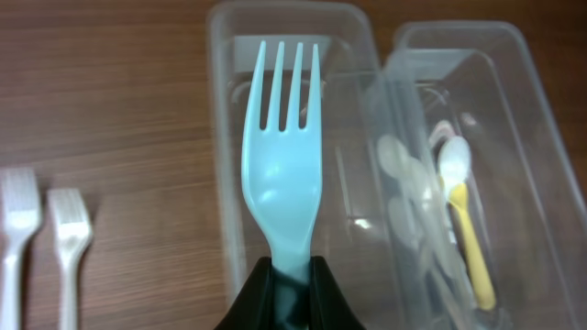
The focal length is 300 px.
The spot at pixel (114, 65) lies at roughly 0.305m from the camera.
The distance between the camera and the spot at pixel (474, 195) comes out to 0.341m.
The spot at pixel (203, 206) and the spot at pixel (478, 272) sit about 0.294m from each other.
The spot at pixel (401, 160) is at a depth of 0.328m.
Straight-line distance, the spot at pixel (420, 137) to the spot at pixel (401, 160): 0.082m.
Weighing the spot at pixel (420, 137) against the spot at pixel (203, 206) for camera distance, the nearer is the spot at pixel (420, 137).
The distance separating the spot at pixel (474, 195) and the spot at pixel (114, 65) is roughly 0.420m.
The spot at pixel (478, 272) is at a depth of 0.312m.
